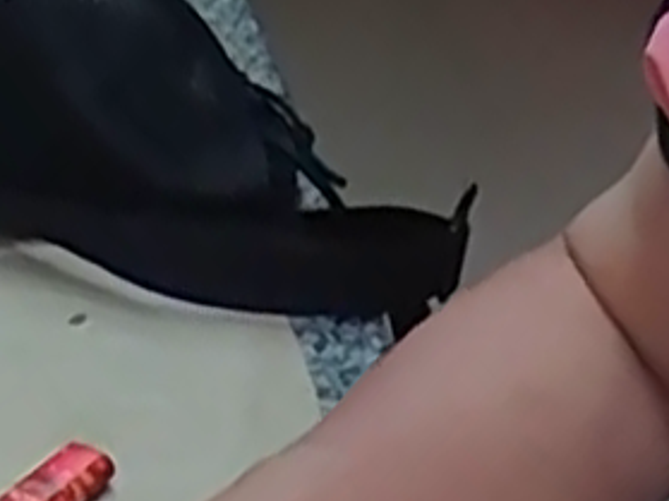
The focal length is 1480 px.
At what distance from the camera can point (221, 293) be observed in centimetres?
53.2

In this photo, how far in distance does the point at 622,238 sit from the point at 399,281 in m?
0.157

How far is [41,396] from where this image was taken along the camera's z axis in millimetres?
471

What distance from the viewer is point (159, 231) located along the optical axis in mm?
558

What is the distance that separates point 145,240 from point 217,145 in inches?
1.98

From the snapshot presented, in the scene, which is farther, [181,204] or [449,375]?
[181,204]

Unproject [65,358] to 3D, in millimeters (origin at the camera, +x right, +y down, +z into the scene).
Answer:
(-91, 37, 495)

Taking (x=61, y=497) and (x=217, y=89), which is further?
(x=217, y=89)

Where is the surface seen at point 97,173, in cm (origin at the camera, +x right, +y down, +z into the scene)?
(-9.3, -3.0, 57.3)

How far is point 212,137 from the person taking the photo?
0.579m

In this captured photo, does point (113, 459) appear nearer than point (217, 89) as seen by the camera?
Yes

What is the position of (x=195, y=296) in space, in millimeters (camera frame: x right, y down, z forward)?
(-50, 16, 534)

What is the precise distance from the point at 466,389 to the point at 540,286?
51 millimetres

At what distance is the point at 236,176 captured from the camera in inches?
22.37

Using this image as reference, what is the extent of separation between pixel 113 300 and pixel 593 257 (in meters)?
0.196

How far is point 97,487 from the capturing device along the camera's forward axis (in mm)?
422

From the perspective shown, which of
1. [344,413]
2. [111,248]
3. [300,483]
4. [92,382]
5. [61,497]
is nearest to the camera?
[300,483]

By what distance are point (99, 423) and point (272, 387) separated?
59 millimetres

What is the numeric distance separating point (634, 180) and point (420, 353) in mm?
70

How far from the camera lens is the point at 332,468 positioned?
0.316m

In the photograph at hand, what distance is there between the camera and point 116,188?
0.570 m

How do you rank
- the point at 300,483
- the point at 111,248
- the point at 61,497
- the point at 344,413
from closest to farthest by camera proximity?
the point at 300,483
the point at 344,413
the point at 61,497
the point at 111,248

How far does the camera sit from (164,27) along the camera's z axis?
606 mm
